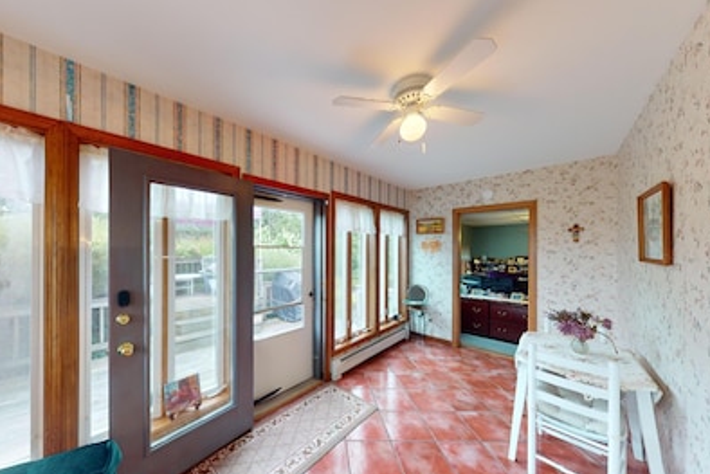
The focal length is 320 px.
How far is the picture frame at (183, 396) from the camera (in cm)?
201.2
